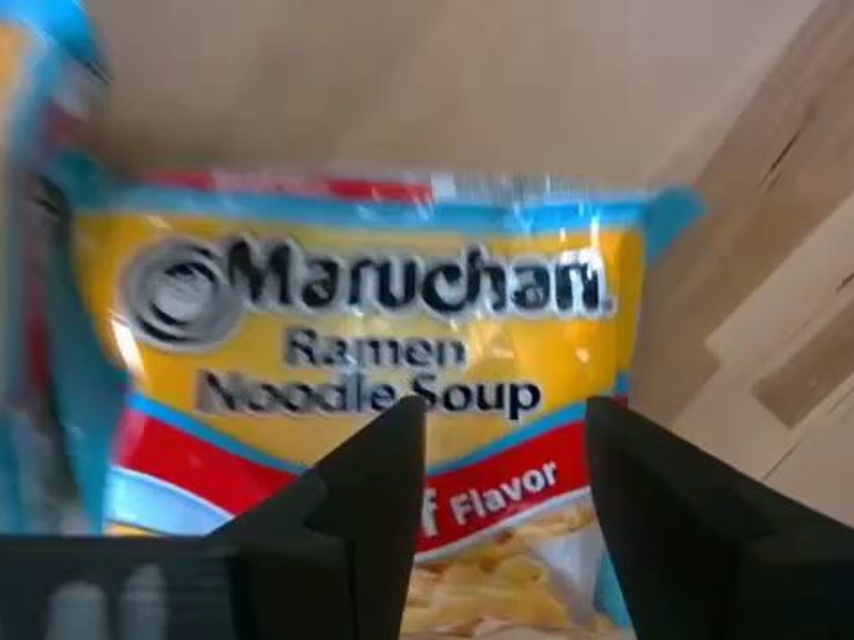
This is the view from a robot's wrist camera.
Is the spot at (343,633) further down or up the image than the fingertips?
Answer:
Down
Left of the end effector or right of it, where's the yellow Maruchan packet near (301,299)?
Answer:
Left
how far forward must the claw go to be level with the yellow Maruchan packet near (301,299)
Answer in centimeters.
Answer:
1.5 centimeters
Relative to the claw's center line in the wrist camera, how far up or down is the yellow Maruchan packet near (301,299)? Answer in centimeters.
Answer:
Up by 2.0 centimeters
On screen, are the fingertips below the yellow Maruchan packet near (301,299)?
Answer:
Yes
